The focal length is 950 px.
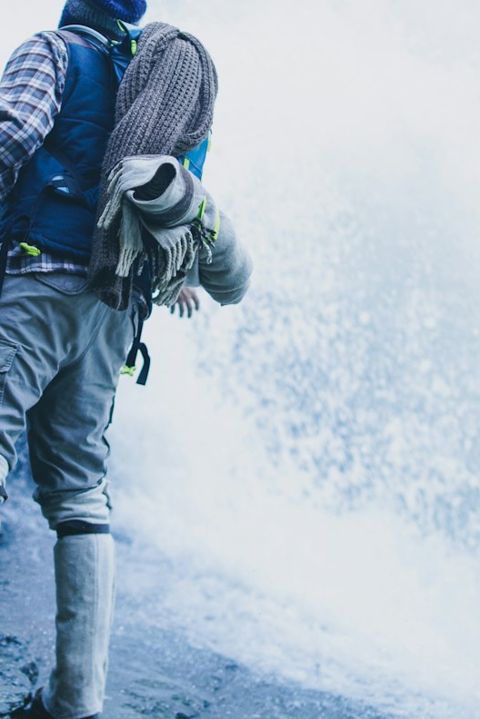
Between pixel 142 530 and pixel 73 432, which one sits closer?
pixel 73 432

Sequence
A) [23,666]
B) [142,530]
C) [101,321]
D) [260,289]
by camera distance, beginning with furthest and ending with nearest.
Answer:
1. [260,289]
2. [142,530]
3. [23,666]
4. [101,321]

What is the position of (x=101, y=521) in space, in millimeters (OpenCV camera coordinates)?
(-383, 444, 2639)

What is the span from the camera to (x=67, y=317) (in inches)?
94.8

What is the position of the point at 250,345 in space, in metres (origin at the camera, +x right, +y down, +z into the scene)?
(0.06, -0.10, 6.30)

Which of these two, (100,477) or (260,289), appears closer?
(100,477)

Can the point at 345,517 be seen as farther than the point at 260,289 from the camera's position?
No

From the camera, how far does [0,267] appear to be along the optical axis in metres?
2.33

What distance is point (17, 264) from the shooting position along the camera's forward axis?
2.35 metres

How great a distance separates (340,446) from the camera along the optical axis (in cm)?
582

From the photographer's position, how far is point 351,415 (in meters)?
5.97

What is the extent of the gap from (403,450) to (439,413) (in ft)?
1.14

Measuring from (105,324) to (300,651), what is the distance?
6.18ft

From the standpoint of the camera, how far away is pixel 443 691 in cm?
373

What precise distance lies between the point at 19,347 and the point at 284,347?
4039mm

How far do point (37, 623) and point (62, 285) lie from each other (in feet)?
5.17

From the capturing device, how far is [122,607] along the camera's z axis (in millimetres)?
3932

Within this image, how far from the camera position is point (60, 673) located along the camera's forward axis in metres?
2.57

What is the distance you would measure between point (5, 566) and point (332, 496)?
2184 mm

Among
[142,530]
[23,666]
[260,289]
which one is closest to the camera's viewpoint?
[23,666]

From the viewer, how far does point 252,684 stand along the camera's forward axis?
134 inches

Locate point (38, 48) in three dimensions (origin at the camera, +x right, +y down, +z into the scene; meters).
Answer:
(-0.52, -0.81, 2.39)

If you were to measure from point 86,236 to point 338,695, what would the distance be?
194cm
